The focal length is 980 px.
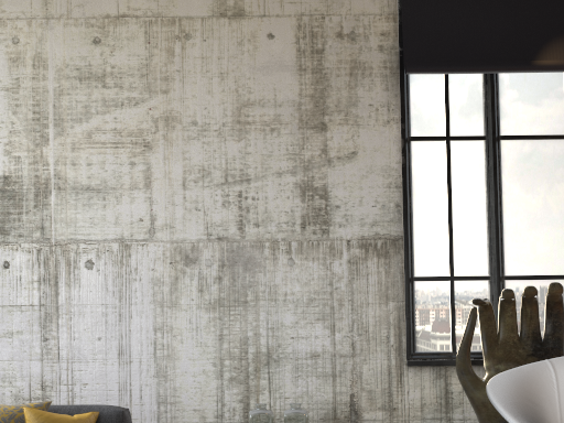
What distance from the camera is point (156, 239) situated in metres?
7.02

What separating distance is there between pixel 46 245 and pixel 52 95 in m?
1.10

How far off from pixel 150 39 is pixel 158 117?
58cm

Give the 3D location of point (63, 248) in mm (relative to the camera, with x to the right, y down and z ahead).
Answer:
(-1580, 265, 6970)

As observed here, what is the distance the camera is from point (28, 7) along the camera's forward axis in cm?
718

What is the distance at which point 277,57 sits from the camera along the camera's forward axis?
7.25m

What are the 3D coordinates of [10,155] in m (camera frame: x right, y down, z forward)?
(-1.98, -0.41, 7.03)

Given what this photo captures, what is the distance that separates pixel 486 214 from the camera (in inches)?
288

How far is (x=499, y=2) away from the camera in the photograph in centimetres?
739

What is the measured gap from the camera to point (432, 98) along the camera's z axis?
7392mm

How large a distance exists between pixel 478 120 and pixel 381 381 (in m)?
2.06

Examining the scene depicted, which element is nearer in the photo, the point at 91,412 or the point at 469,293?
the point at 91,412

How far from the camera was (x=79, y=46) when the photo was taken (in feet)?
23.5

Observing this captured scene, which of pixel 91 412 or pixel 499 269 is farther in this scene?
pixel 499 269

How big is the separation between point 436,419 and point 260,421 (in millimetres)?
1399

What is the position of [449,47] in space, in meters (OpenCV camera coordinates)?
(1.22, -1.19, 7.32)

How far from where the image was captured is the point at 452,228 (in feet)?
23.8

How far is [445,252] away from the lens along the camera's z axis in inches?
285

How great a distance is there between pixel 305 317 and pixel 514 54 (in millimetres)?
2454

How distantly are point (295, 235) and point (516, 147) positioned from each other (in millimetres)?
1772
